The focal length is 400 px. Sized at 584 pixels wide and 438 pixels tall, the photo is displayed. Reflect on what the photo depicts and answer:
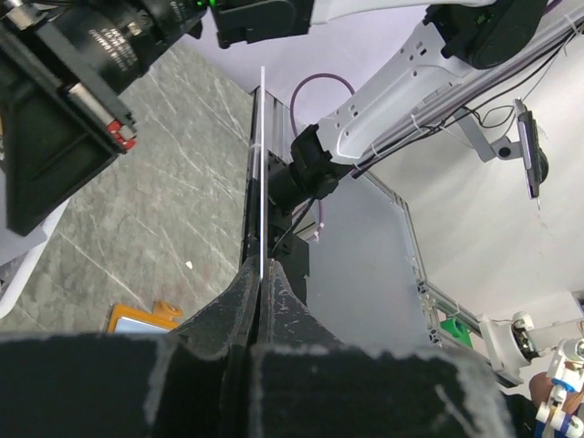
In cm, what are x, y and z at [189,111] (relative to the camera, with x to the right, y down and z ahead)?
(-15.8, -16.4, 60.0)

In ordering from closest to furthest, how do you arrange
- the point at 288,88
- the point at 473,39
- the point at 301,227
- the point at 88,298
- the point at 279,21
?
the point at 279,21 < the point at 88,298 < the point at 473,39 < the point at 301,227 < the point at 288,88

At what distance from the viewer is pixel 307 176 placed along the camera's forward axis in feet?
1.85

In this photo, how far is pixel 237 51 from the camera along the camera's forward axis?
2.465 feet

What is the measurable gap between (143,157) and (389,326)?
52.4 cm

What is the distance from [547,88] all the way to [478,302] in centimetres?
137.6

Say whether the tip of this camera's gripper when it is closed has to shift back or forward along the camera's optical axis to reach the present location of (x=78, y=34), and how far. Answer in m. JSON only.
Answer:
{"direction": "forward", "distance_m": 0.077}

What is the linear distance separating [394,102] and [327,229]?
0.32 metres

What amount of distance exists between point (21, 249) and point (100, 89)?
12.6cm

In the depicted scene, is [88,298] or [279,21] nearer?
[279,21]

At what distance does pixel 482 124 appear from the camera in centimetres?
89.1

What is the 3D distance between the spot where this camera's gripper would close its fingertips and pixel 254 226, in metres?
0.43

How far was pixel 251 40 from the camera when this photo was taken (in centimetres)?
28.2

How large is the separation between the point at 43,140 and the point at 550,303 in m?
2.53

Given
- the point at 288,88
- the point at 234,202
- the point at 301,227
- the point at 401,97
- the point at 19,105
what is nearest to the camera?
the point at 19,105

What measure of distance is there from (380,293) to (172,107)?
1.665 feet

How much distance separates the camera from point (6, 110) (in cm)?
22.0

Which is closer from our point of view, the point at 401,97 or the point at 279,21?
the point at 279,21

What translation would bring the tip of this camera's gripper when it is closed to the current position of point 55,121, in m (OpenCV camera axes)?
(-0.135, -0.078, 0.088)

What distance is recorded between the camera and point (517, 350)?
0.98 metres

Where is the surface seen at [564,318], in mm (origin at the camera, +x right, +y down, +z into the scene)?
(1442, 530, 2100)

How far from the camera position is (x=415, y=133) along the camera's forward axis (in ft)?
2.81

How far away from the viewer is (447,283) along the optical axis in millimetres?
1885

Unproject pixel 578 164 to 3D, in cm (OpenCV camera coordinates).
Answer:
(91.1, -17.3, 126.8)

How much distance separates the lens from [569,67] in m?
0.97

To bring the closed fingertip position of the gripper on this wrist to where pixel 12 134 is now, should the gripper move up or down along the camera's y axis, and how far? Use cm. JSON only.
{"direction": "up", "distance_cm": 6.8}
